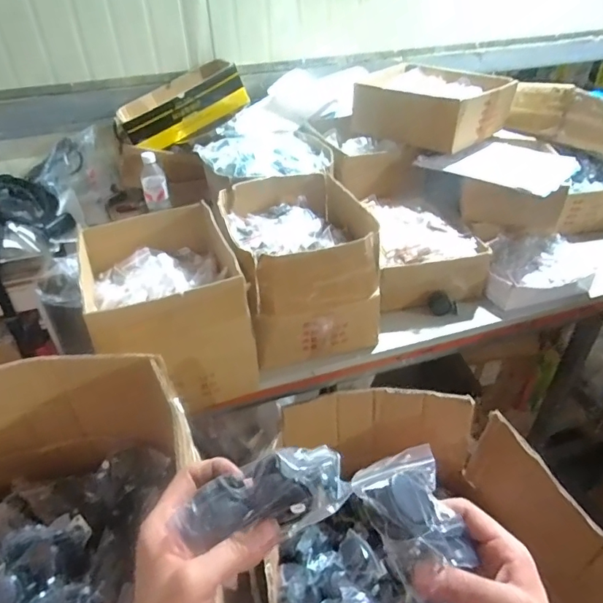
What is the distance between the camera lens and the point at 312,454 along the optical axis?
1.101 feet

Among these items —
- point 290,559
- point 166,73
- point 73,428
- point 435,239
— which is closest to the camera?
point 73,428

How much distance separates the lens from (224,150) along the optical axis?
1.077m

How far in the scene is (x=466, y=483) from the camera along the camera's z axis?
2.930 ft

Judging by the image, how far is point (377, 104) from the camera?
1.187 m

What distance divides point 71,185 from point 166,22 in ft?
1.832

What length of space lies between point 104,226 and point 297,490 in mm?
817

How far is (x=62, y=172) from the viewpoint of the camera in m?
1.384

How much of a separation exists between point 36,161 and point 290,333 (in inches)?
43.02

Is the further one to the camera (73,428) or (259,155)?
(259,155)

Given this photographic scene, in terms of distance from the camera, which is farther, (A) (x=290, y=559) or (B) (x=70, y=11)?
(B) (x=70, y=11)

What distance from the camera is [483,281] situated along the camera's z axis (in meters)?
1.014

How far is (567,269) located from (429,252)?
0.308m

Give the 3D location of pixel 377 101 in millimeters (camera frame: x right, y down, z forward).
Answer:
(193, -510, 1179)

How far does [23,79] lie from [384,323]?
4.009ft

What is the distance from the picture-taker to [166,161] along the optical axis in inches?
47.75

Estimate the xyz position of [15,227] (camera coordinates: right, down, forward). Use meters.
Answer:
(-0.782, -0.203, 1.231)

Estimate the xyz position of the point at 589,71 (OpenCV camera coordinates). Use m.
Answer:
(1.407, -1.123, 2.306)

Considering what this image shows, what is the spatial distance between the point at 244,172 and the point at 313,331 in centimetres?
42.7

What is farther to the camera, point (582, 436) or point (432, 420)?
point (582, 436)

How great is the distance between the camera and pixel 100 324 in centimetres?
63.7

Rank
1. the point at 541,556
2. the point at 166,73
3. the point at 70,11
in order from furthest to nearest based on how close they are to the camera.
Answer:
the point at 166,73, the point at 70,11, the point at 541,556

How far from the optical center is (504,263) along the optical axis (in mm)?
1006
